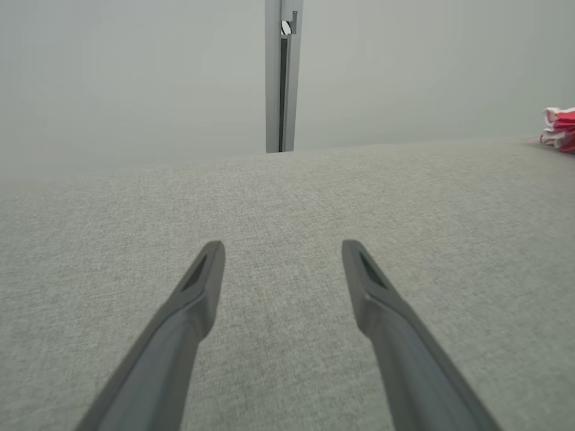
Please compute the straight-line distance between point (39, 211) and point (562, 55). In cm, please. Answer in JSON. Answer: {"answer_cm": 110.0}
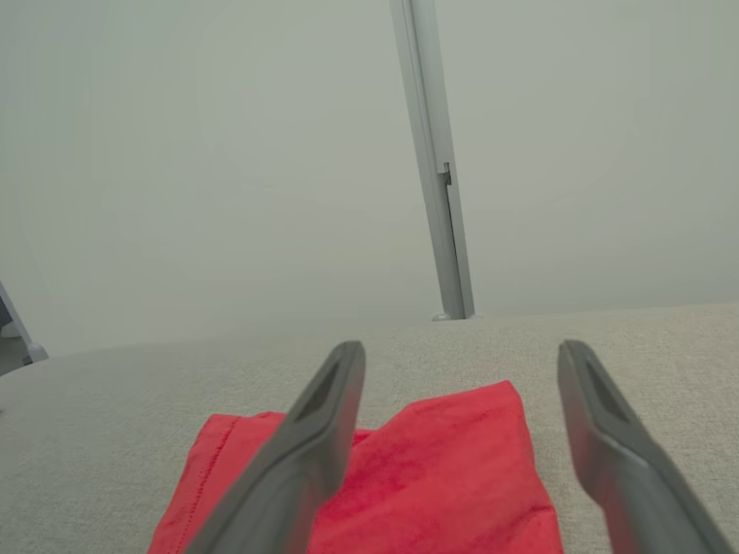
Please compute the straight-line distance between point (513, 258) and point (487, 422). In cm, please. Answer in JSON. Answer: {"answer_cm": 56.2}
